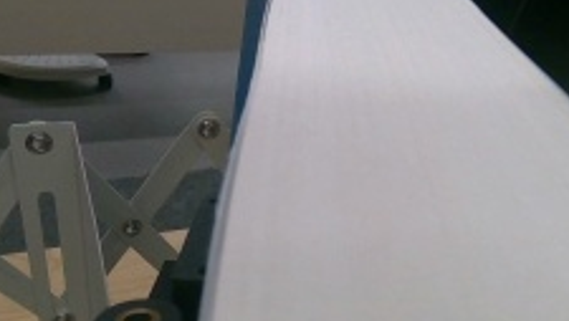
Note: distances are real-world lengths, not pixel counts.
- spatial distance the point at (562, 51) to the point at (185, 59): 1.4 m.
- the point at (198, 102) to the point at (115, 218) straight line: 1.7 m.
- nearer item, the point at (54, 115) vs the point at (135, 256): The point at (135, 256).
